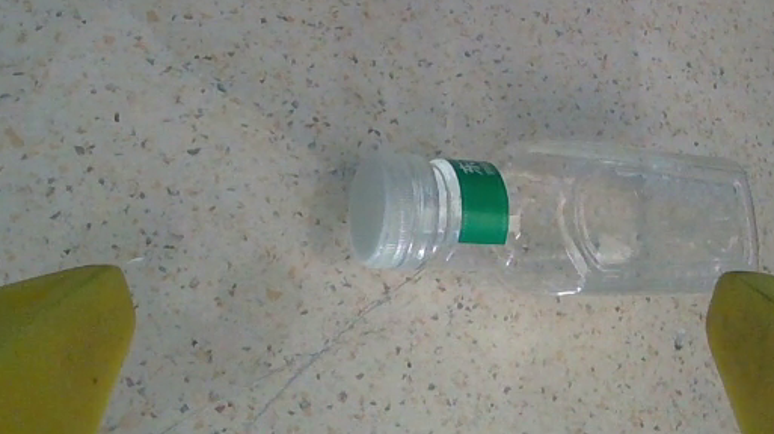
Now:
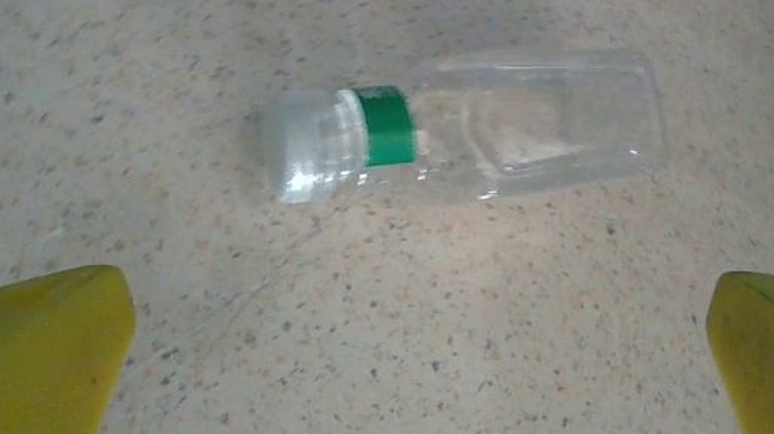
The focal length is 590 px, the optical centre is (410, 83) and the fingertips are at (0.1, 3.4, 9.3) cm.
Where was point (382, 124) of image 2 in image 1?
[477, 201]
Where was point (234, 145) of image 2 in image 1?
[318, 197]
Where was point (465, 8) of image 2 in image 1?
[555, 92]
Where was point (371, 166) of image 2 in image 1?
[463, 243]
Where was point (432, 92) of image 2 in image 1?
[515, 173]
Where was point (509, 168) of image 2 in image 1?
[598, 266]
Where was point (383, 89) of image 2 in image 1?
[481, 165]
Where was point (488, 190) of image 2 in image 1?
[575, 286]
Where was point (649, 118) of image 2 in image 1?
[742, 234]
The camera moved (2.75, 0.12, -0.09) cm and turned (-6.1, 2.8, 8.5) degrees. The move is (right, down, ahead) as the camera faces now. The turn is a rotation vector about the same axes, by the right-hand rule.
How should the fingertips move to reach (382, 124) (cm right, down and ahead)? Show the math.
Match in image 1: (477, 201)
Lens distortion: small
With the camera's turn undone = (477, 201) rotated by (6.1, -2.8, -8.5) degrees = (459, 128)
Shift in x = 459 - 382 = 77 px
Pixels from centre = 459 - 410 = 49 px
Depth = (focal length × move right - pixels from centre × move ahead) / shift = (590 × 2.75 - 49 × (-0.09)) / 77 = (1622.5 - (-4.41)) / 77 = 1626.91 / 77 = 21.1 cm
Right of the camera = (x - centre x) × depth / focal length = (382 - 410) × 21.1 / 590 = -1.0 cm
Down from the camera = (y - centre y) × depth / focal length = (124 - 83) × 21.1 / 590 = 1.5 cm
Offset = (right, down, depth) - fingertips = (-1.0, 1.5, 21.1) - (0.1, 3.4, 9.3) = (-1.1, -1.9, 11.8) cm
If I closed now, would that point be between the fingertips? no
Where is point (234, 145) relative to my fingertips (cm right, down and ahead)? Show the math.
Match in image 1: (318, 197)
Lens distortion: small
With the camera's turn undone = (318, 197) rotated by (6.1, -2.8, -8.5) degrees = (303, 148)
Shift in x = 303 - 234 = 69 px
Pixels from centre = 303 - 410 = -107 px
Depth = (focal length × move right - pixels from centre × move ahead) / shift = (590 × 2.75 - (-107) × (-0.09)) / 69 = (1622.5 - 9.63) / 69 = 1612.87 / 69 = 23.4 cm
Right of the camera = (x - centre x) × depth / focal length = (234 - 410) × 23.4 / 590 = -7.0 cm
Down from the camera = (y - centre y) × depth / focal length = (145 - 83) × 23.4 / 590 = 2.5 cm
Offset = (right, down, depth) - fingertips = (-7.0, 2.5, 23.4) - (0.1, 3.4, 9.3) = (-7.1, -0.9, 14.1) cm
If I closed now, would that point be between the fingertips? no
